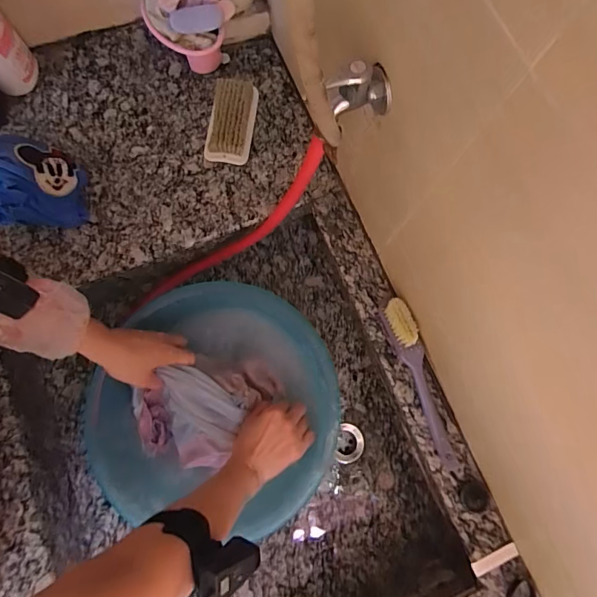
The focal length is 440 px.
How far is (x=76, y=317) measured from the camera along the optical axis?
19.39 inches

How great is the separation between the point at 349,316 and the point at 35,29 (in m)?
0.682

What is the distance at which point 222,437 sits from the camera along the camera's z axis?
666mm

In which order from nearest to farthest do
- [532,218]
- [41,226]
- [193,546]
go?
[532,218], [193,546], [41,226]

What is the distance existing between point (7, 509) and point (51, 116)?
54.5 cm

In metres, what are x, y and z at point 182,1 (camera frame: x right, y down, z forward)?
(-0.169, -0.432, 0.590)

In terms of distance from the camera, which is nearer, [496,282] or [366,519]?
[496,282]

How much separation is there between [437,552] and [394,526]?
0.072 meters

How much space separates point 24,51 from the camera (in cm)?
62.0

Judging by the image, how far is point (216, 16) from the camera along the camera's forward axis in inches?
23.58

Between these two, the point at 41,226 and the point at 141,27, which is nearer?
the point at 41,226

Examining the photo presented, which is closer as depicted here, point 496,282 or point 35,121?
point 496,282

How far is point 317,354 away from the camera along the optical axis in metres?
0.658

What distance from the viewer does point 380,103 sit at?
424 millimetres

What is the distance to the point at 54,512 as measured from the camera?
2.123ft

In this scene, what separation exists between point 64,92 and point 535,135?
0.688 meters

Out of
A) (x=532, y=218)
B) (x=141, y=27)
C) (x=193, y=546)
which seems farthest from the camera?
(x=141, y=27)

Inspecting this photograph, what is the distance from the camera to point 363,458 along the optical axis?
75.9 cm

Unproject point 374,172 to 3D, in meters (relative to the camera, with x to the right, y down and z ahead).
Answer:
(0.094, -0.157, 0.527)

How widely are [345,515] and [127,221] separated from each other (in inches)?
22.36

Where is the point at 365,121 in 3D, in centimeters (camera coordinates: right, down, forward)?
(7.6, -20.2, 47.9)

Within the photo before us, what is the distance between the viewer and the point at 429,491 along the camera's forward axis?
75.3 centimetres

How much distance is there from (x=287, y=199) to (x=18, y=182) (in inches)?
13.32
